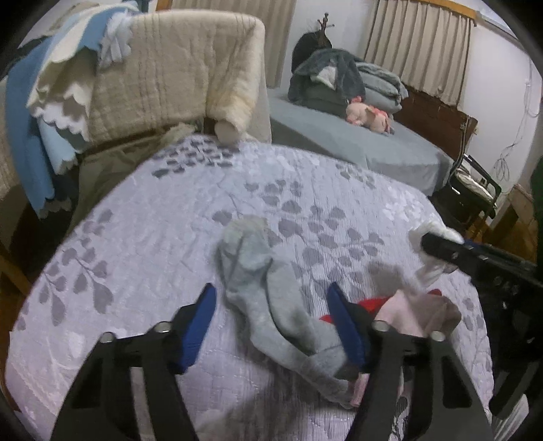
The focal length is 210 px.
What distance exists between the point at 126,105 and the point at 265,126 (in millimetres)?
370

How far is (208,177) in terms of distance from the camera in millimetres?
278

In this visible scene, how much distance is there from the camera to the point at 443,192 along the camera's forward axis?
61.72 inches

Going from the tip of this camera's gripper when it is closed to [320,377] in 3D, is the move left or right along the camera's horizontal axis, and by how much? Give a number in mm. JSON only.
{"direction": "right", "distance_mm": 31}

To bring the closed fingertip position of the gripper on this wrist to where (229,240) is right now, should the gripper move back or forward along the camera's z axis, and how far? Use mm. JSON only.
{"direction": "forward", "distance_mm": 30}

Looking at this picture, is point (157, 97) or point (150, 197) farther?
point (157, 97)

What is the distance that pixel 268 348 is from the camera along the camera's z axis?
0.108m

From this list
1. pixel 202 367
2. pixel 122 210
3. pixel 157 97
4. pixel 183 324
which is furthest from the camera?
pixel 157 97

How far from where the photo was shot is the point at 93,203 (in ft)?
2.783

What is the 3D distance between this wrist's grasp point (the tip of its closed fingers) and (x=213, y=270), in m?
0.066

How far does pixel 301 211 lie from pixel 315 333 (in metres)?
0.162

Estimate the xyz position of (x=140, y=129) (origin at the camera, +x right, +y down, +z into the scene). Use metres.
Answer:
(-0.269, -0.211, 0.327)

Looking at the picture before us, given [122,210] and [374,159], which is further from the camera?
[374,159]

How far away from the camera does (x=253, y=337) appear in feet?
0.367

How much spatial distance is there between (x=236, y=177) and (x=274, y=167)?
0.242 feet

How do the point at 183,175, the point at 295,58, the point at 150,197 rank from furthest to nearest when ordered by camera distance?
the point at 295,58
the point at 183,175
the point at 150,197

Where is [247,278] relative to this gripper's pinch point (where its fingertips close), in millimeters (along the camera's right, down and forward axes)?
(-16, -3, 9)

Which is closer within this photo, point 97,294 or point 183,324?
point 183,324

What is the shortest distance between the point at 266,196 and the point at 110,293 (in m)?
0.212

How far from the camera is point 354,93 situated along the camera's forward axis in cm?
104.3

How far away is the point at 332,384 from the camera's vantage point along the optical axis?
9.9 centimetres

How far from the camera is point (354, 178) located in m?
0.352

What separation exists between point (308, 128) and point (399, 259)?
2.247 ft

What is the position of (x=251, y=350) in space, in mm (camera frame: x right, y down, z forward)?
(-14, 85, 131)

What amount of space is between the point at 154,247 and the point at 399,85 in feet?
5.318

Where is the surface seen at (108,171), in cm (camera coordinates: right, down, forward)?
(-114.0, -42.2, 107.6)

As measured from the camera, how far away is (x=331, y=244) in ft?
0.735
